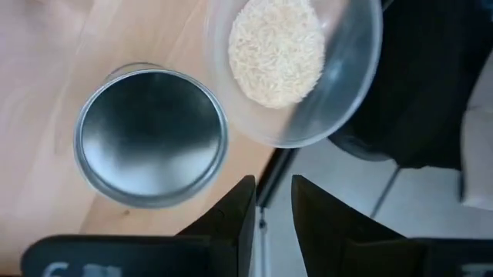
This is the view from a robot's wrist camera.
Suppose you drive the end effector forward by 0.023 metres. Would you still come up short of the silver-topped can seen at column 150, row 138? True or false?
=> false
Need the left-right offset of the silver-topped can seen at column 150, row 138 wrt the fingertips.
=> left 5.5 centimetres
